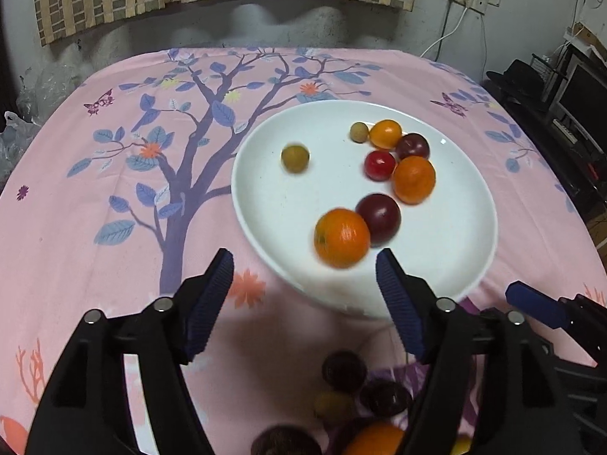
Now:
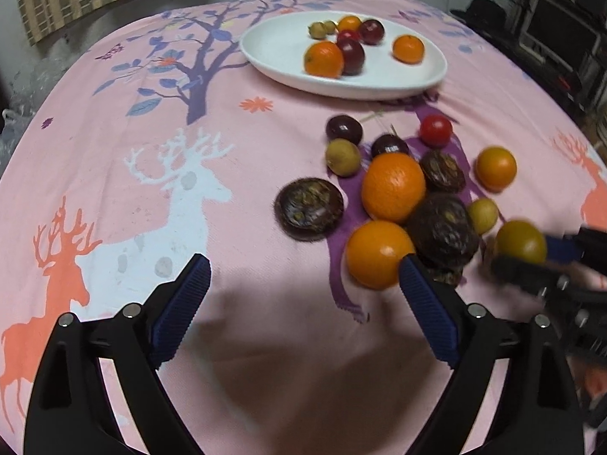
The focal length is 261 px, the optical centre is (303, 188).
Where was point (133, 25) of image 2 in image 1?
[134, 61]
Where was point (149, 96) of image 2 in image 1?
[122, 213]
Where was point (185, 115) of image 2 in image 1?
[158, 272]
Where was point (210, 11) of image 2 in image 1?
[219, 64]
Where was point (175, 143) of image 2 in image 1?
hidden
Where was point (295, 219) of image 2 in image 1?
out of view
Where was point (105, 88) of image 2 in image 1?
[80, 169]
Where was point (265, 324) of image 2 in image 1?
out of view
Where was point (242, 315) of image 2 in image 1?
out of view
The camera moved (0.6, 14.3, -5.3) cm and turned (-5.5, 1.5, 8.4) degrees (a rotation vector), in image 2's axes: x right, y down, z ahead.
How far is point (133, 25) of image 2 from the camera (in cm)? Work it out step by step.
Same point in image 1: (134, 61)
Lens distortion: too large to triangulate
Estimated depth ~ 43.5 cm
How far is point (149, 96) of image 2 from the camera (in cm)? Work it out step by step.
Same point in image 1: (122, 213)
Lens distortion: too large to triangulate
Estimated depth ~ 26.2 cm
